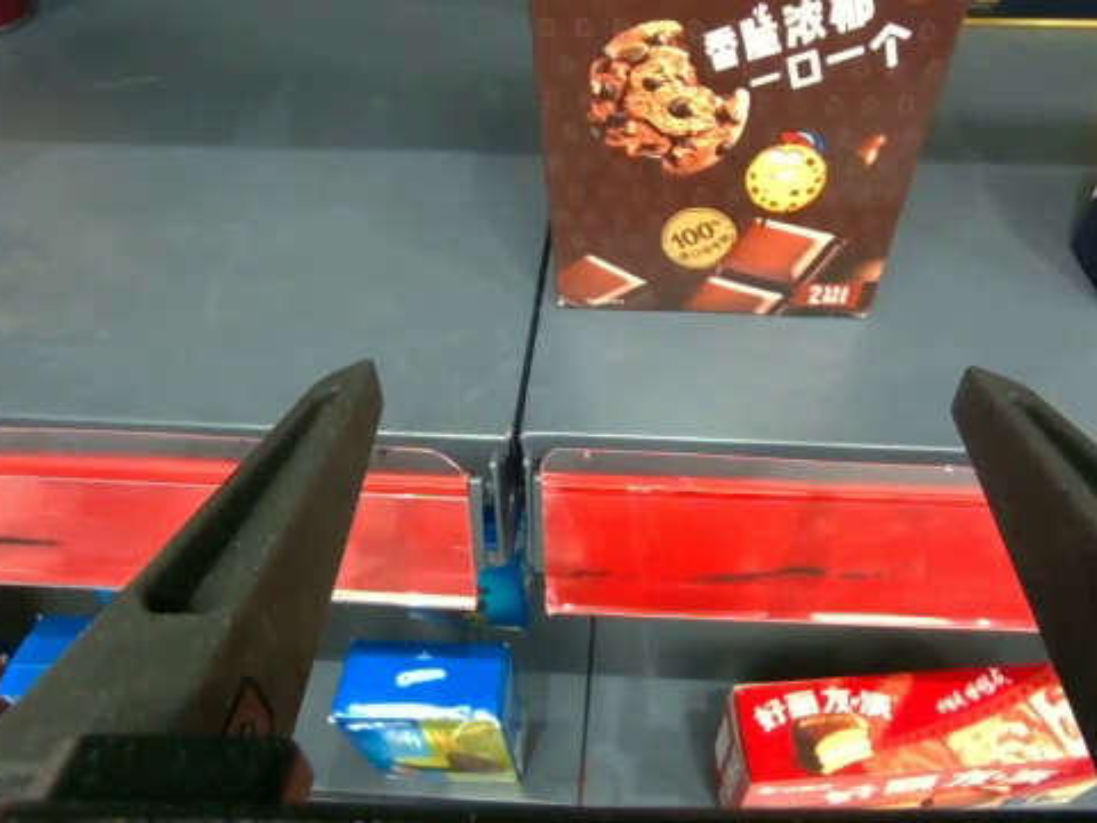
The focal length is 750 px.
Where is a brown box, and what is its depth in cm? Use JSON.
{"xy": [739, 110], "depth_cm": 17.9}
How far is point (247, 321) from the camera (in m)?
0.22
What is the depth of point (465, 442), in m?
0.19
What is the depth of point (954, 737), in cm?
41.7
